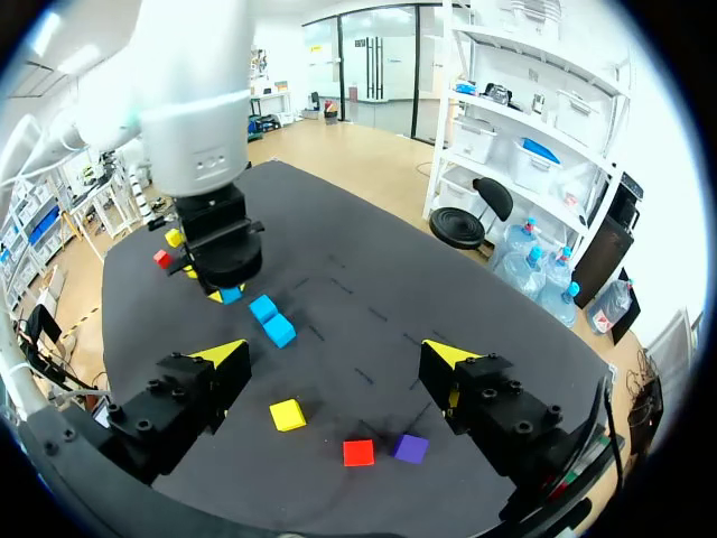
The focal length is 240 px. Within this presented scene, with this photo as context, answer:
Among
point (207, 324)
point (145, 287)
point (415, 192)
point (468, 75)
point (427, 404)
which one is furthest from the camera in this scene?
point (415, 192)

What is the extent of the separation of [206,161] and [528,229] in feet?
4.542

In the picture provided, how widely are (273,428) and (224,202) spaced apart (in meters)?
0.261

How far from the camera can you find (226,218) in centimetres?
20.8

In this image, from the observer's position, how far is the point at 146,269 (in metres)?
0.409

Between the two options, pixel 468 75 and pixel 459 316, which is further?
pixel 468 75

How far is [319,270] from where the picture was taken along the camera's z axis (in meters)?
0.403

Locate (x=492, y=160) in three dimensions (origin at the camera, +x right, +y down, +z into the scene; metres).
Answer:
(0.992, -0.667, 1.244)

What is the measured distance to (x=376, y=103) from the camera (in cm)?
312.5

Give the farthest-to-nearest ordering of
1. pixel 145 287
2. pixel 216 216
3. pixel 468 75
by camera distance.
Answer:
1. pixel 468 75
2. pixel 145 287
3. pixel 216 216

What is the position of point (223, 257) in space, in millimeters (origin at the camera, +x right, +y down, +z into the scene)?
(-110, -4, 199)

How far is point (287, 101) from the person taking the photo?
3.571 m

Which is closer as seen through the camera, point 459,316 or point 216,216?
point 216,216

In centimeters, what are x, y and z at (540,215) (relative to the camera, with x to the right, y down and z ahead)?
(131.6, -30.3, 115.0)

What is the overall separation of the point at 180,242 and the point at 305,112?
4207 millimetres

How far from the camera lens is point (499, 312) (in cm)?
32.8

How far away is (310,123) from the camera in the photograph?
371.6 centimetres

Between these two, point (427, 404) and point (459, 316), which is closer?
point (427, 404)

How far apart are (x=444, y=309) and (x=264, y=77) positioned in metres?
4.585

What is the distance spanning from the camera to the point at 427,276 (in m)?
0.388

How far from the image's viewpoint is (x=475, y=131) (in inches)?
41.71

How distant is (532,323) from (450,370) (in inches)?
14.72

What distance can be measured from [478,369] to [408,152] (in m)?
3.070
